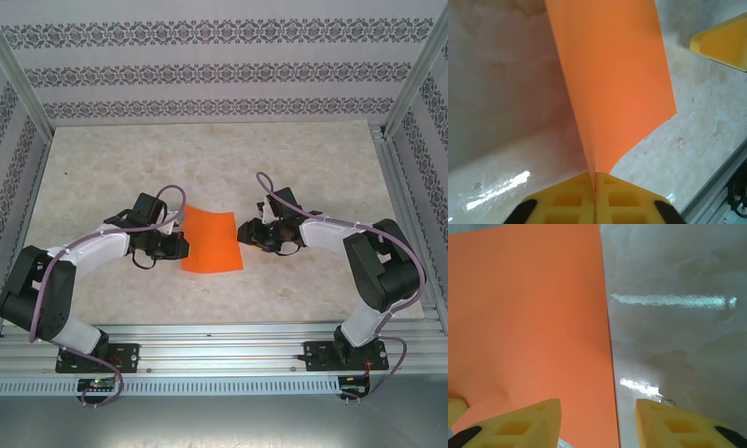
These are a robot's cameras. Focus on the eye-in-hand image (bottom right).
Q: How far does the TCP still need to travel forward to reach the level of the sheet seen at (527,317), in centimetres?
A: 7.2 centimetres
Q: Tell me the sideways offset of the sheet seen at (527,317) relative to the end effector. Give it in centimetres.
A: Left by 5.7 centimetres
